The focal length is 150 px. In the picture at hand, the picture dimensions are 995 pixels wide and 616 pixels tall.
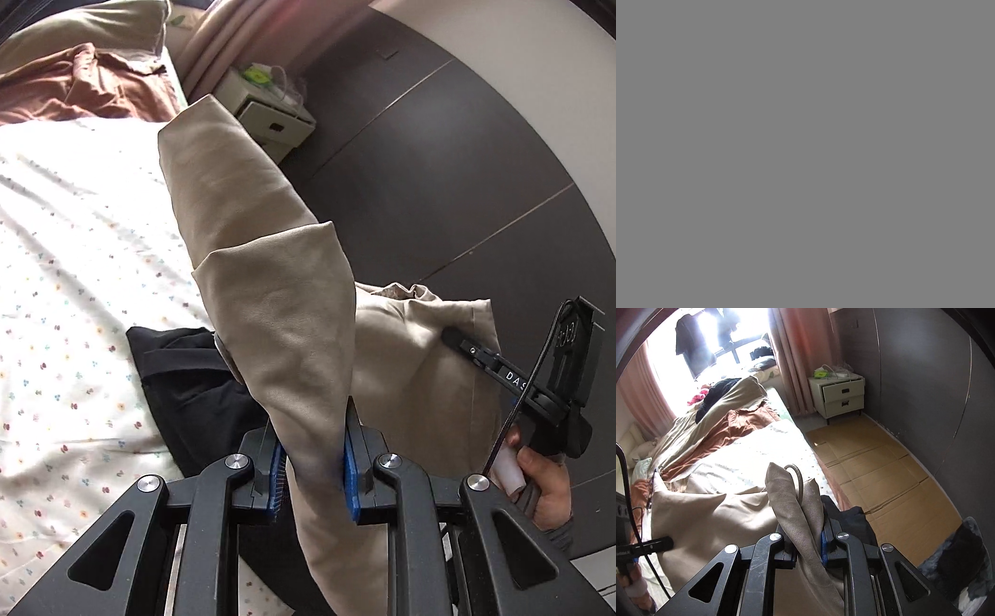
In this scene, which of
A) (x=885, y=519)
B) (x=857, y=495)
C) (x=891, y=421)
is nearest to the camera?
(x=885, y=519)

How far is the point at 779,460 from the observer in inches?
20.38

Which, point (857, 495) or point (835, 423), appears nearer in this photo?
point (857, 495)

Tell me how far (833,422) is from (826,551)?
1436 mm

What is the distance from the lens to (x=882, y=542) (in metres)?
0.615

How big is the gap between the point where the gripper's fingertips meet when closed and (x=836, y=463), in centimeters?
94.1

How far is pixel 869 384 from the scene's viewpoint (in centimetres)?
104.5

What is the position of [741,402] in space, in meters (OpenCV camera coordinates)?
(-0.476, -0.498, 0.896)

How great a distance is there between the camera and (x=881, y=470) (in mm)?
908

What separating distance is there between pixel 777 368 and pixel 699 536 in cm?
155.8

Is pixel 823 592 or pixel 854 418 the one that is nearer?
pixel 823 592

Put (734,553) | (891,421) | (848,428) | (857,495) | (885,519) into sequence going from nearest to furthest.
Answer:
(734,553) < (885,519) < (857,495) < (891,421) < (848,428)

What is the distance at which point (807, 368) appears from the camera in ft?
3.813

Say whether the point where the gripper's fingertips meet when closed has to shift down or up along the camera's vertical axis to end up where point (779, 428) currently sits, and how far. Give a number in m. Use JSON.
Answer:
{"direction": "up", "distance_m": 0.239}

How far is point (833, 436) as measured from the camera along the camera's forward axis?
1.246 meters

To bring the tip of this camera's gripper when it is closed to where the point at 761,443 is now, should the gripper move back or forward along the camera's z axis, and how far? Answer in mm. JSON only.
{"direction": "forward", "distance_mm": 484}

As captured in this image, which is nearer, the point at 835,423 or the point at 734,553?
the point at 734,553

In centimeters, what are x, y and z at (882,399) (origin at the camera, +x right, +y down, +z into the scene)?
(63.0, -60.4, 100.5)

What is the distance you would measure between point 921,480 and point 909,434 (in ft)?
1.175

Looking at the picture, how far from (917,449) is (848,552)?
1145 mm

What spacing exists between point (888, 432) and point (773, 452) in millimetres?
1063

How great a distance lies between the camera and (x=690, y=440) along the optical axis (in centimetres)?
80.6

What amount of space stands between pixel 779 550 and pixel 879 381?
1289mm

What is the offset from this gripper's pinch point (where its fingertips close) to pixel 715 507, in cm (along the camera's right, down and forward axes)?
(-13.0, 1.5, 4.2)

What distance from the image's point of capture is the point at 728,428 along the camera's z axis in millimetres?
764

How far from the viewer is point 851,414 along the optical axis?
1.425m

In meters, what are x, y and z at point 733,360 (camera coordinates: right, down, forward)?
(-1.142, -1.723, 1.562)
